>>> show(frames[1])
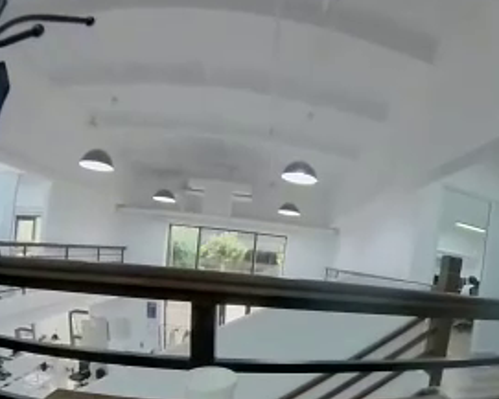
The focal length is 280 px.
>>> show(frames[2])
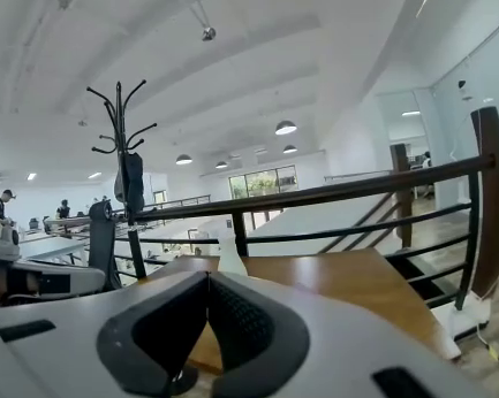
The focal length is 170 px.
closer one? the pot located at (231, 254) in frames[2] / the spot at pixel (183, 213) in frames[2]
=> pot located at (231, 254) in frames[2]
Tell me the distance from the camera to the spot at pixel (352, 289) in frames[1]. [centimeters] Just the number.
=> 65
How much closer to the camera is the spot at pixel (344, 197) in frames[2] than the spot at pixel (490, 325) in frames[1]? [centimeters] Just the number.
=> 168
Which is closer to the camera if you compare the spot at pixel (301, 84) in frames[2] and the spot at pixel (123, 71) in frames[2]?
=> spot at pixel (123, 71) in frames[2]
